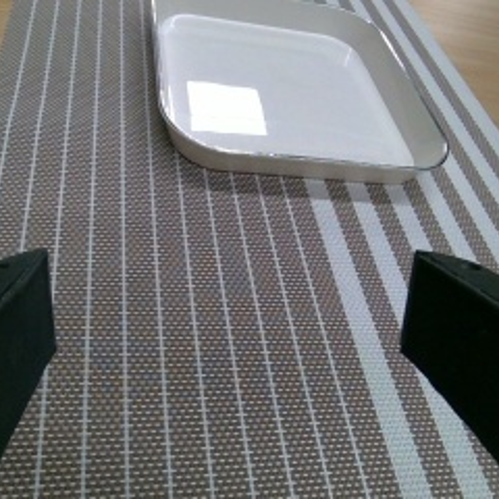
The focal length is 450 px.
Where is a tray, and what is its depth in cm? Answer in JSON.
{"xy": [292, 100], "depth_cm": 25.7}
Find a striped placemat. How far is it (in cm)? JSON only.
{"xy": [229, 387], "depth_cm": 15.6}
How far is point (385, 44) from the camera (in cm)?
28.6
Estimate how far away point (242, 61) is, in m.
0.27
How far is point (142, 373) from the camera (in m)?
0.15
